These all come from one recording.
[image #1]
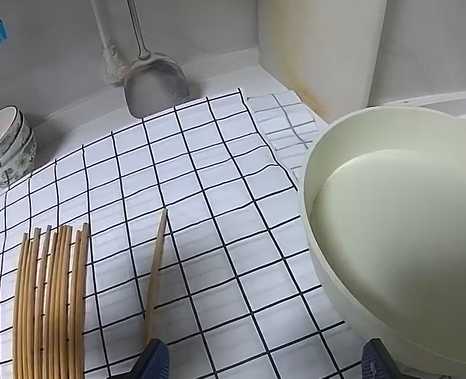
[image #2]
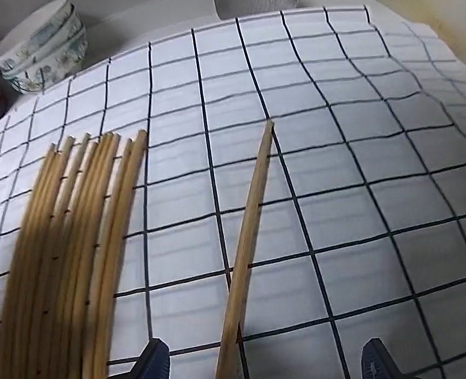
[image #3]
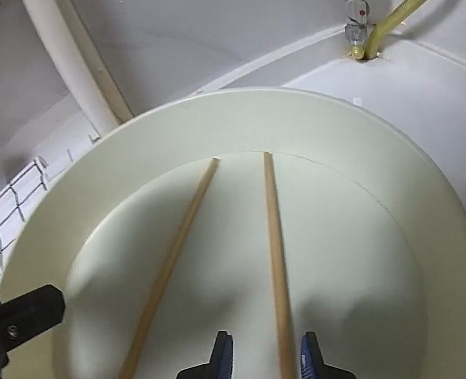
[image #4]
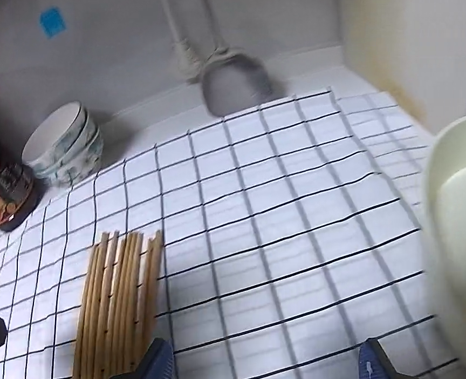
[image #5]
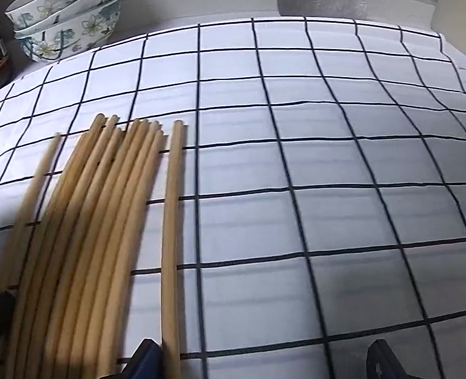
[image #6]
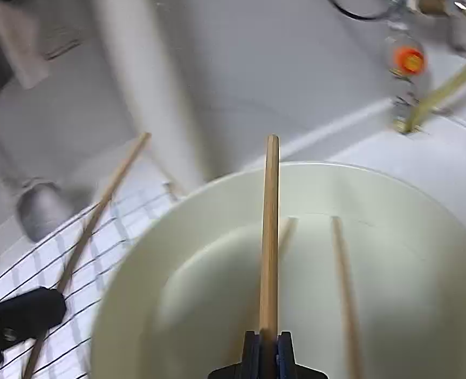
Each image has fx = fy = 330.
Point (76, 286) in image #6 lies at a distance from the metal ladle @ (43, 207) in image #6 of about 151 millimetres.
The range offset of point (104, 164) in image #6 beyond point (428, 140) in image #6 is 144 millimetres.
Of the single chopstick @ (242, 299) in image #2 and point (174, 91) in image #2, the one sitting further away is point (174, 91) in image #2.
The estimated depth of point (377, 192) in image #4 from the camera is 300 millimetres.
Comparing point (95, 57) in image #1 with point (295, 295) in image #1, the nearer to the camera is point (295, 295) in image #1.
